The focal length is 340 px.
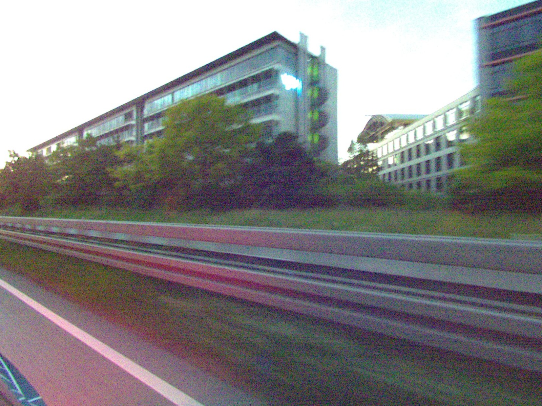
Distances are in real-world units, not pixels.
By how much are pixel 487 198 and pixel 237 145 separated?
73.5 ft

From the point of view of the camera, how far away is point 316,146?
51578mm

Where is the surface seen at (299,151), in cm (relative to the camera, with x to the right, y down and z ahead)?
(260, -453, 3058)

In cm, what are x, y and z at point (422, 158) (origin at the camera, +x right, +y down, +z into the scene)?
(2785, -798, 6163)

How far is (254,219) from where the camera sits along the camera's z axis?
22.2 meters

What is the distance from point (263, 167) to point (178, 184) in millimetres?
18582

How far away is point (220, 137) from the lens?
107 feet

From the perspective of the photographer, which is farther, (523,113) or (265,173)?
(265,173)

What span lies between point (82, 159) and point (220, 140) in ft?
113

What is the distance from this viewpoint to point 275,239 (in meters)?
18.9

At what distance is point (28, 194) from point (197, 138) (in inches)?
1616

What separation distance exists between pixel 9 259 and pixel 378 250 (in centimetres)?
1184

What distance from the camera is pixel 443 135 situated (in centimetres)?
5468

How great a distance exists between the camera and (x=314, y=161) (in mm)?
30331

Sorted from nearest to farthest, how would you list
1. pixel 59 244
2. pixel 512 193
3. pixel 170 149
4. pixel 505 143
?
1. pixel 59 244
2. pixel 505 143
3. pixel 512 193
4. pixel 170 149

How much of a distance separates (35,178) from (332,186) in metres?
54.6

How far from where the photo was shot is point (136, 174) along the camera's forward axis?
40166mm

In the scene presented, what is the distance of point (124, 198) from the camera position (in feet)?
173

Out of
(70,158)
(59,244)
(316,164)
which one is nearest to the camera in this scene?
(59,244)

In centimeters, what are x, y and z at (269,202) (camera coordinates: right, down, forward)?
(-11, -2, 3035)

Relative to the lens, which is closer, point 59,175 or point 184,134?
point 184,134

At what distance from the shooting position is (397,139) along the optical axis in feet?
238

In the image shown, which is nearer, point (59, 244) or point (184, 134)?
point (59, 244)
